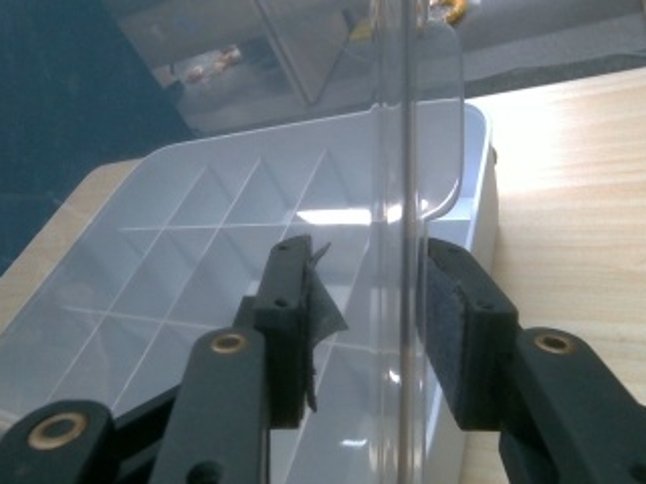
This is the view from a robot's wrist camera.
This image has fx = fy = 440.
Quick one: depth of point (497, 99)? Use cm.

38.4 cm

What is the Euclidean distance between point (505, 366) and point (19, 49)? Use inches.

9.4 in

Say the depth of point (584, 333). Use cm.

23.5 cm

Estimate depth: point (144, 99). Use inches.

7.5 in

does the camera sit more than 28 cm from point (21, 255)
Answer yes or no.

no

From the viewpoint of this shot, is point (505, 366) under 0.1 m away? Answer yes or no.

yes

